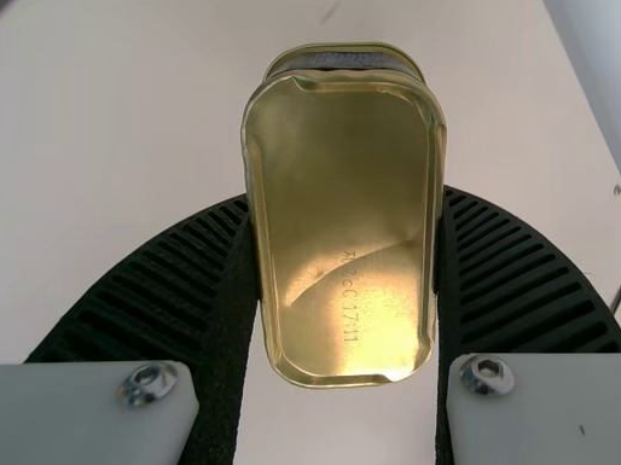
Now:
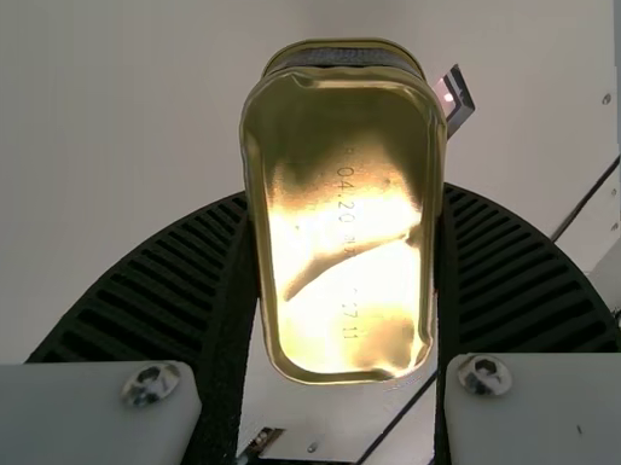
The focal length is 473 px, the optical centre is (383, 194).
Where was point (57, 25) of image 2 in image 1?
hidden
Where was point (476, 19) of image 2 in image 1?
[481, 167]
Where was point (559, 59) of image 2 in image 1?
[561, 173]
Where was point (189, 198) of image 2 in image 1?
hidden
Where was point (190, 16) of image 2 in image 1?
hidden
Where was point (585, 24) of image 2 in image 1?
[575, 141]
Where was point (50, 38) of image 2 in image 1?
hidden
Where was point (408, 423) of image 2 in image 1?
out of view
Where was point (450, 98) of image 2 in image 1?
hidden
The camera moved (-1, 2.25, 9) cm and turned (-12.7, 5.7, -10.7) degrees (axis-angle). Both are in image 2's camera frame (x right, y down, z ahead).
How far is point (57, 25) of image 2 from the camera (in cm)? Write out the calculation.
Same point in image 1: hidden, so can't triangulate
Depth by eye ≈ 20.4 cm
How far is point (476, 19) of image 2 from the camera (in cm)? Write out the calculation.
Same point in image 1: (481, 167)
Lens distortion: small
Without the rotation = (481, 167) rotated by (12.7, -5.7, 10.7) degrees = (449, 76)
Shift in y = 76 − 19 = 57 px
Pixels from centre = 76 − 194 = -118 px
Depth = (focal length × move down − pixels from centre × move ahead) ÷ shift = (473 × 2.25 − (-118) × 9) ÷ 57 = (1064.25 − (-1062)) ÷ 57 = 2126.25 ÷ 57 = 37.3 cm
